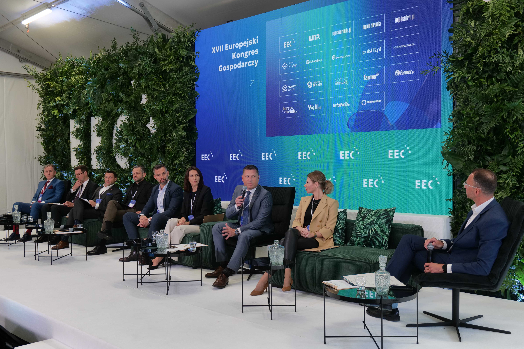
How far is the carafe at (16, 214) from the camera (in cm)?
775.0
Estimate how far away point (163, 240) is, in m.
5.20
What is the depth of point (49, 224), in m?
6.50
